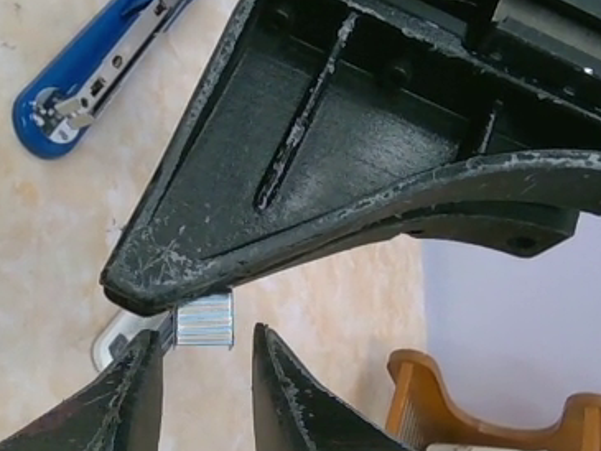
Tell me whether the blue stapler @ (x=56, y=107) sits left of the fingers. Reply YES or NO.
YES
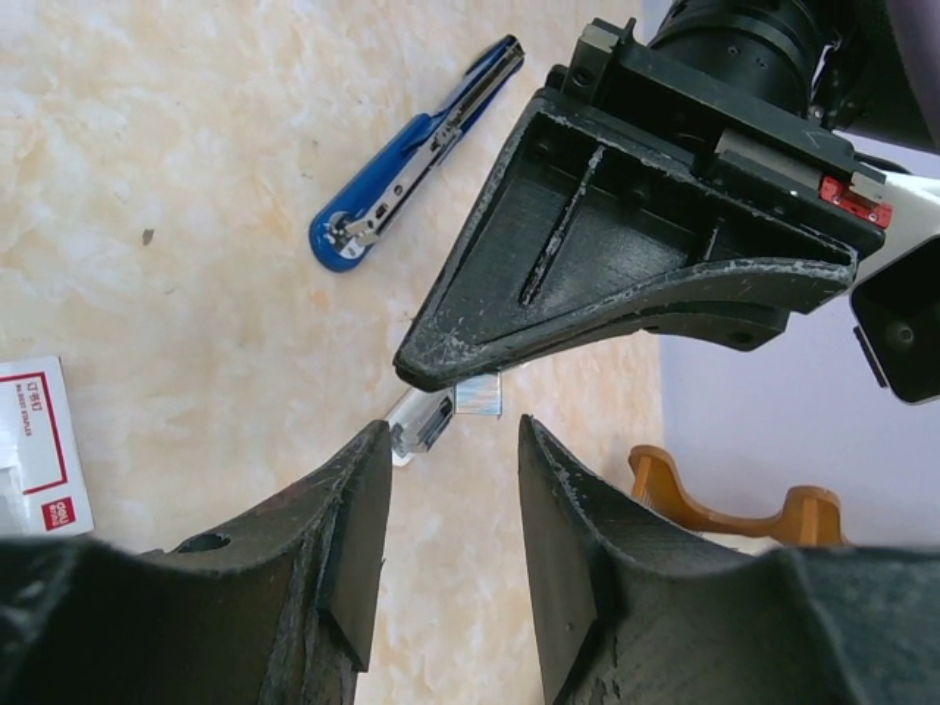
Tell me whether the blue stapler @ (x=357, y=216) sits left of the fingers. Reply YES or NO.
YES
